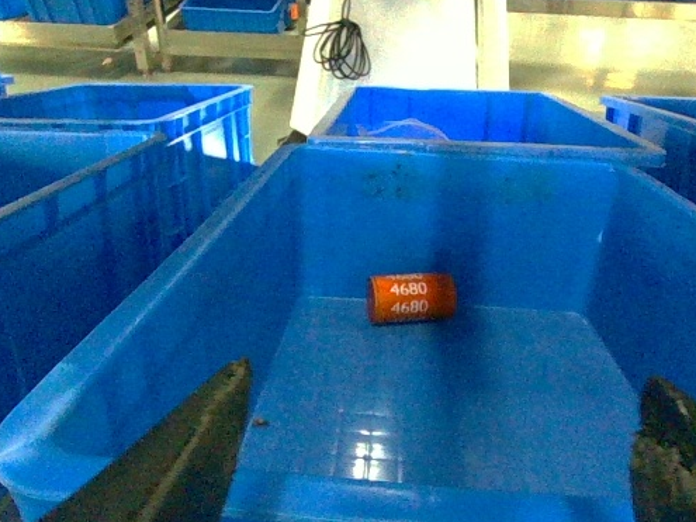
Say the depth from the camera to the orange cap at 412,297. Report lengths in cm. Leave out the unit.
52.5
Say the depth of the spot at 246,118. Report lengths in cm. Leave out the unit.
96.9
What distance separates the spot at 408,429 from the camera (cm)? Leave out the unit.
41.2
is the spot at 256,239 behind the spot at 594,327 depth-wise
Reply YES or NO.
NO
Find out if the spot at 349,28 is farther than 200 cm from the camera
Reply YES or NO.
NO
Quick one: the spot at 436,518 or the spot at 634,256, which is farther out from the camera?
spot at 634,256
